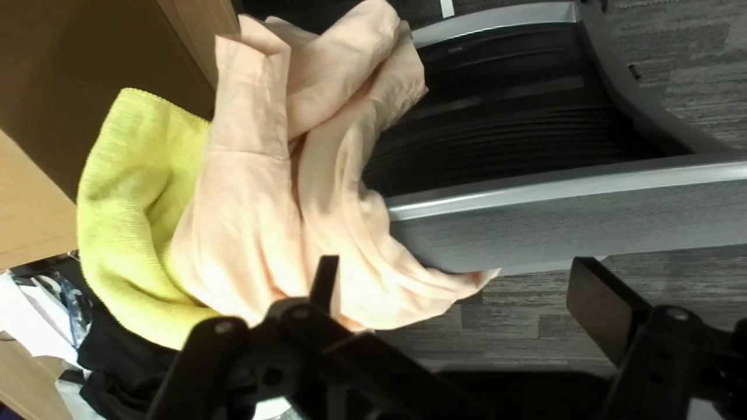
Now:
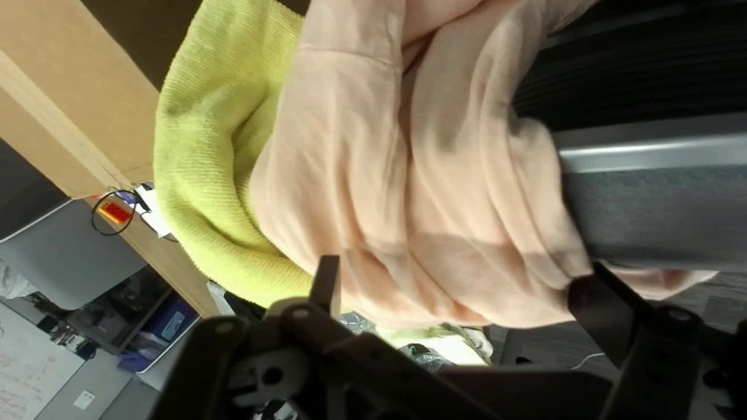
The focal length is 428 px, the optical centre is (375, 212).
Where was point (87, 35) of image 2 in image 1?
out of view
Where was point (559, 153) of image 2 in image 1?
[388, 209]
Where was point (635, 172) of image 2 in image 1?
[429, 217]
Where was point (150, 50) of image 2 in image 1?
[41, 141]
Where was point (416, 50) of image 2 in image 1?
[295, 145]
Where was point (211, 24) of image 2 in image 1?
[122, 126]
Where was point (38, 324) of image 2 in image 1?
out of view
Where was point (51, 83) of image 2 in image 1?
out of view
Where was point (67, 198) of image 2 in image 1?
out of view
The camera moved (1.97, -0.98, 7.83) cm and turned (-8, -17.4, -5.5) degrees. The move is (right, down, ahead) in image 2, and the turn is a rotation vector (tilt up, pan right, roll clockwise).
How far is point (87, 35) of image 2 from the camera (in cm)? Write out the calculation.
Match in image 1: out of view, so can't triangulate
Estimated depth ≈ 30.3 cm
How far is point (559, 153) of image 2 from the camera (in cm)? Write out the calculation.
Match in image 1: (388, 209)
Lens distortion: small
With the camera's turn undone = (388, 209) rotated by (8, 17.4, 5.5) degrees = (528, 154)
Shift in x = 528 - 559 = -31 px
Pixels from centre = 528 - 375 = 153 px
Depth = (focal length · move right - pixels from centre · move ahead) / shift = (428 · 1.97 - 153 · 7.83) / (-31) = (843.16 - 1197.99) / (-31) = -354.83 / (-31) = 11.4 cm
